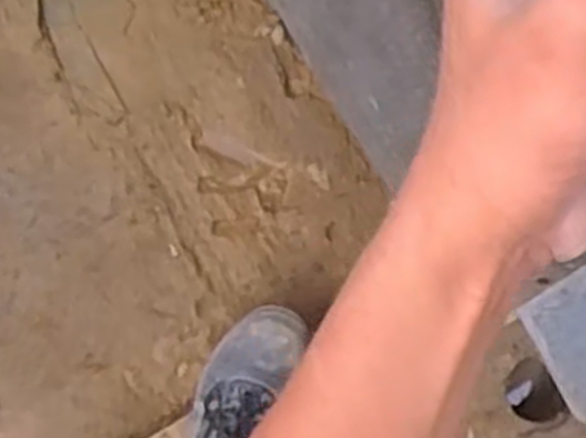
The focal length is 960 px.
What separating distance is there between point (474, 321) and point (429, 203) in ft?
0.12

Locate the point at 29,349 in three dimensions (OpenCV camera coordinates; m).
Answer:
(-0.353, 0.176, 1.284)

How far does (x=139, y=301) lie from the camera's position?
4.188ft

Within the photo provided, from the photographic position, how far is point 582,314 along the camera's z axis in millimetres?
646

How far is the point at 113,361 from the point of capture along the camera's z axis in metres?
1.27

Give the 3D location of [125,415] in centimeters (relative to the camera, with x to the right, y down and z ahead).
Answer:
(-21.9, 25.6, 126.4)

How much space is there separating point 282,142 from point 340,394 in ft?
3.37

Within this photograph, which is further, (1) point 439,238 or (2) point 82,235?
(2) point 82,235

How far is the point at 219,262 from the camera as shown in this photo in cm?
128.9

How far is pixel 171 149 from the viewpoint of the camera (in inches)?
51.28

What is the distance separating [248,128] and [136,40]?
0.20 meters

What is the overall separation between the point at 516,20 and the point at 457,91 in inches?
1.06

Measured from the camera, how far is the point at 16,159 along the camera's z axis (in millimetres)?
1298

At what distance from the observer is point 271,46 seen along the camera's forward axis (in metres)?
1.31

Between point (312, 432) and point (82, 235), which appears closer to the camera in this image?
point (312, 432)

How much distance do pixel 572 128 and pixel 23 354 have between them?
112.4 centimetres

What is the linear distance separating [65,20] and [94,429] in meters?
0.56

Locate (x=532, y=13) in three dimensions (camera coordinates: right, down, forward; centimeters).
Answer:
(6.5, -5.6, 26.4)

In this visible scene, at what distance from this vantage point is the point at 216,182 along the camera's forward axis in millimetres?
1299

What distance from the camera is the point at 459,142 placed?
28.1cm
